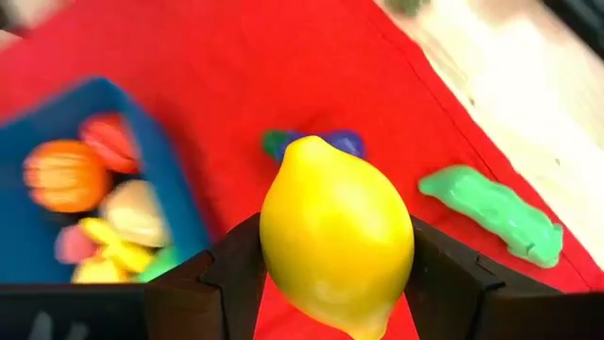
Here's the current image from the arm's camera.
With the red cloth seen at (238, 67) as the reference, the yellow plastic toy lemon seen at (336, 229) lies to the right in the picture.
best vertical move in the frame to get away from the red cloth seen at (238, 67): down
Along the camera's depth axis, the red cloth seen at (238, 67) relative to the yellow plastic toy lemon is farther.
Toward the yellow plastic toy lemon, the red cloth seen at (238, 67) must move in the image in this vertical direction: down.
